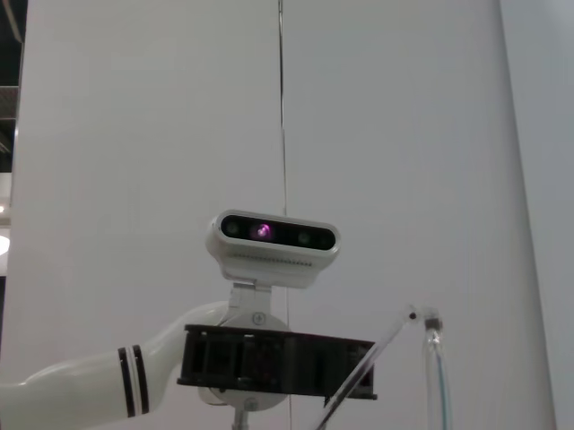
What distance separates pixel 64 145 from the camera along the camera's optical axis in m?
0.809

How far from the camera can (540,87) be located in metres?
0.796

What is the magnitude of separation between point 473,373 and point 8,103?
6.938ft

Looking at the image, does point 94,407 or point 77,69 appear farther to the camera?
point 77,69

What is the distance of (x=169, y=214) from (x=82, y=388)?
0.419 meters

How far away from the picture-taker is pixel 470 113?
0.861m

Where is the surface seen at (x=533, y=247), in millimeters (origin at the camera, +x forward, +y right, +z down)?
(822, 360, 47)

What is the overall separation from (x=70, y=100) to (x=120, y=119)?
8.0 centimetres

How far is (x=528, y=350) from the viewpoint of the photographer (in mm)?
800

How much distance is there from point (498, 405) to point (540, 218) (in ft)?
0.908

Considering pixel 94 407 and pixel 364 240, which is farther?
pixel 364 240

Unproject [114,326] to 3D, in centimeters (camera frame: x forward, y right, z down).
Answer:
(76.2, -24.9, 15.4)

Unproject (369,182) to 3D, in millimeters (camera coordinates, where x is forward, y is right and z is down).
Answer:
(825, 117, -52)

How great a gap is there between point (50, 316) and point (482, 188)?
2.159ft

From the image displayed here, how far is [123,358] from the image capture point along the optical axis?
410mm

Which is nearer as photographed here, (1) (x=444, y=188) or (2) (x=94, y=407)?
(2) (x=94, y=407)

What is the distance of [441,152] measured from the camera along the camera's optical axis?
84.4cm

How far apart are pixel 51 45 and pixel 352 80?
1.527 ft

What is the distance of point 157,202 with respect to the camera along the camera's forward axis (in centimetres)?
79.9

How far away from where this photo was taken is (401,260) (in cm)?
80.8

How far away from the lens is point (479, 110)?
863 millimetres
